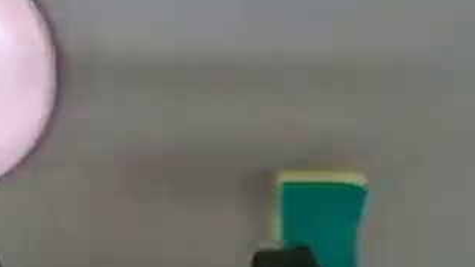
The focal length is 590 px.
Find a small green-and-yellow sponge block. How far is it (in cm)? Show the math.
Position in the image: (319, 202)
Opposite edges: (275, 233), (355, 236)
Apparent span = √((355 - 275)² + (236 - 233)²) = 80 px
True span ≈ 6.3 cm
Distance from the camera = focal length · true span / apparent span = 590 · 6.3 / 80 = 46.5 cm
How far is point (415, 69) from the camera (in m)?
0.466
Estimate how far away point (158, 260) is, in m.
0.500
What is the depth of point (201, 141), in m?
0.481
